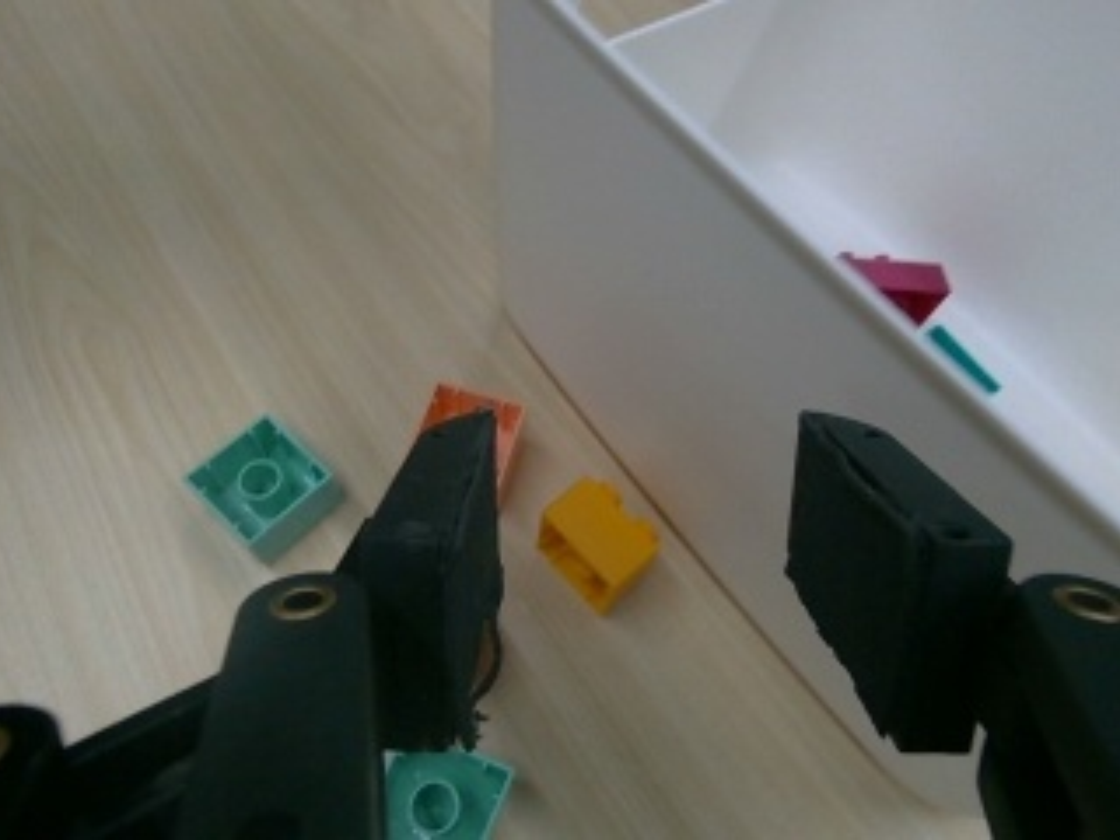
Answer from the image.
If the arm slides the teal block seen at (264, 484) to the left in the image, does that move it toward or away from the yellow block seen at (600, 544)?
away from
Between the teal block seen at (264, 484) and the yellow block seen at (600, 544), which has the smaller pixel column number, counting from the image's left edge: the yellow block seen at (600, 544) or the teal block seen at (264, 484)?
the teal block
